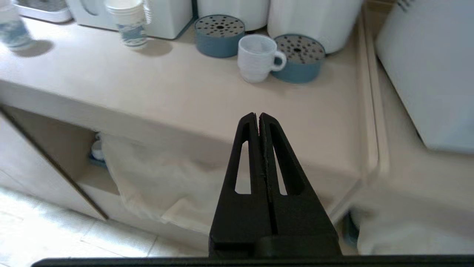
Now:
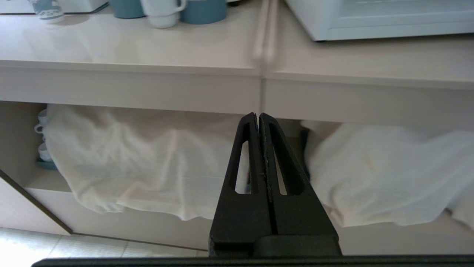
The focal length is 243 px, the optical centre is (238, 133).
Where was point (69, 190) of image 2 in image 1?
[118, 194]
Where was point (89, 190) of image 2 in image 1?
[136, 197]
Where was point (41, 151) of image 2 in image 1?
[95, 150]
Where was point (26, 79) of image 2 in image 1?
[114, 122]
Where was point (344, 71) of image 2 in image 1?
[459, 200]
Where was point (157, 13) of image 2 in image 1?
[252, 71]
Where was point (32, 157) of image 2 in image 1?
[85, 153]
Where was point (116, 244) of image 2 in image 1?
[146, 237]
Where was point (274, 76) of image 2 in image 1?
[381, 188]
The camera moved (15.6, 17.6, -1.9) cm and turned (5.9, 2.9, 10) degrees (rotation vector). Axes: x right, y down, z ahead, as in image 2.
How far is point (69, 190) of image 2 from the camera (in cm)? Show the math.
In image 1: (118, 194)
Lens distortion: small
Without the rotation = (118, 194) rotated by (-5.9, -2.9, -10) degrees = (113, 246)
Disparity in y = 246 - 190 = 56 px
Pixels from centre = 246 - 133 = 113 px
Depth = (focal length * move down - pixels from centre * move ahead) / disparity = (243 * 17.6 - 113 * (-1.9)) / 56 = (4276.8 - (-214.7)) / 56 = 4491.5 / 56 = 80.2 cm
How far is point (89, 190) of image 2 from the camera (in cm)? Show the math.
In image 1: (136, 197)
Lens distortion: small
Without the rotation = (136, 197) rotated by (-5.9, -2.9, -10) degrees = (133, 245)
Disparity in y = 245 - 190 = 55 px
Pixels from centre = 245 - 133 = 112 px
Depth = (focal length * move down - pixels from centre * move ahead) / disparity = (243 * 17.6 - 112 * (-1.9)) / 55 = (4276.8 - (-212.8)) / 55 = 4489.6 / 55 = 81.6 cm
